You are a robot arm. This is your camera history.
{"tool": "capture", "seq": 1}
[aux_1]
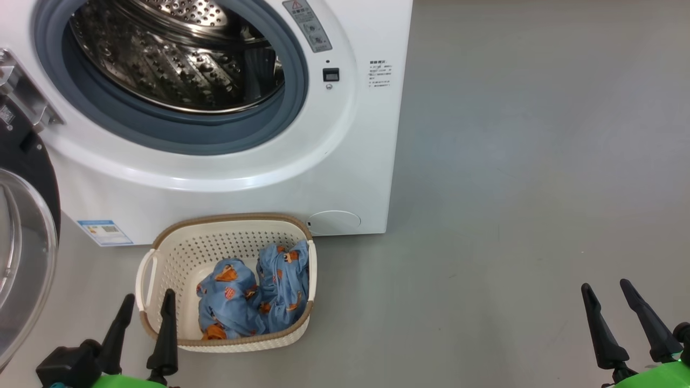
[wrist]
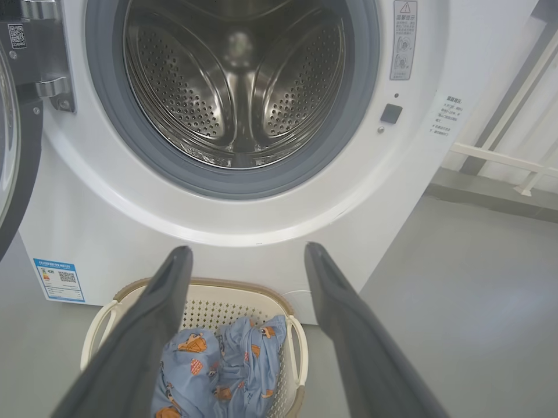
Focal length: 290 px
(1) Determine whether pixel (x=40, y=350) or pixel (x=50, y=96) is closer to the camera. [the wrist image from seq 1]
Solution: Pixel (x=50, y=96).
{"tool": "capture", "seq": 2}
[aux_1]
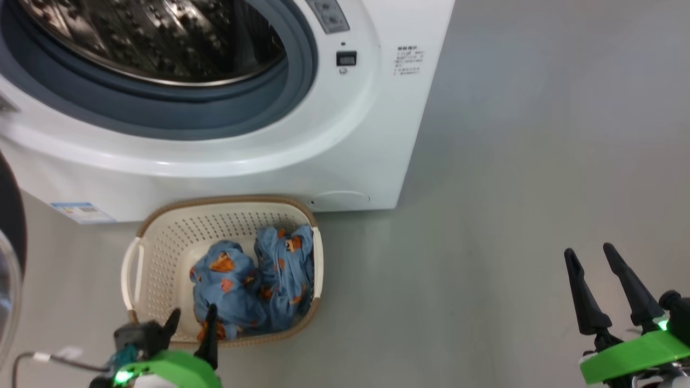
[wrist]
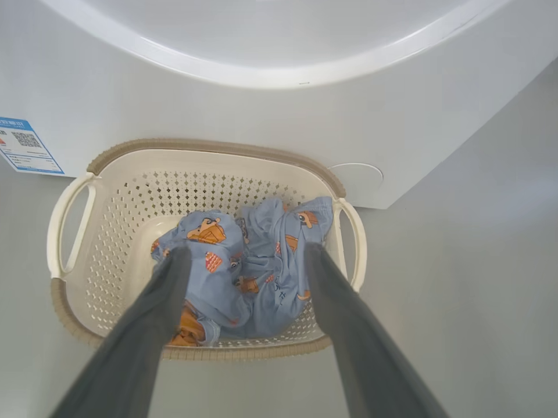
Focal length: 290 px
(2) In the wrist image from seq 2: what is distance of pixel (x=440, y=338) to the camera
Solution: 43.7 centimeters.
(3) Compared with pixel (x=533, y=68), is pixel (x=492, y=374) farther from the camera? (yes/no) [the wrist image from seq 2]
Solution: Yes.
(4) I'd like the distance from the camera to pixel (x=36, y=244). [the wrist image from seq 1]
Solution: 40.5 centimeters.
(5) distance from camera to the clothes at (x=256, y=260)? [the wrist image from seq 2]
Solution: 35.8 centimeters.
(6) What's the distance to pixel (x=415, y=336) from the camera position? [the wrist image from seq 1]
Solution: 67.2 centimeters.
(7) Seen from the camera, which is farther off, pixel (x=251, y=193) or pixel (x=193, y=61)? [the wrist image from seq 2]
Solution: Pixel (x=251, y=193).
